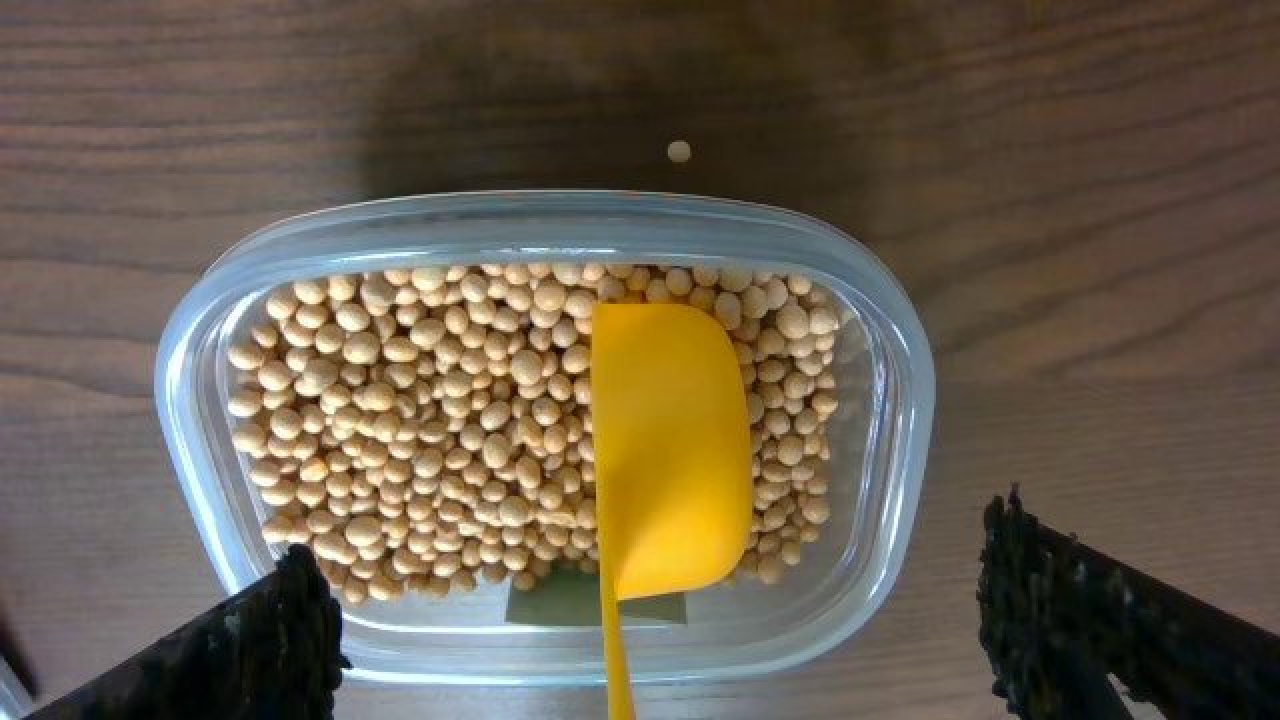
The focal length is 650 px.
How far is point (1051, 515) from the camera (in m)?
0.236
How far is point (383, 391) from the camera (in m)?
0.145
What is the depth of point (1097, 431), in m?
0.221
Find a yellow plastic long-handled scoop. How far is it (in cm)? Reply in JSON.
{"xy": [669, 399], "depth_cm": 13.3}
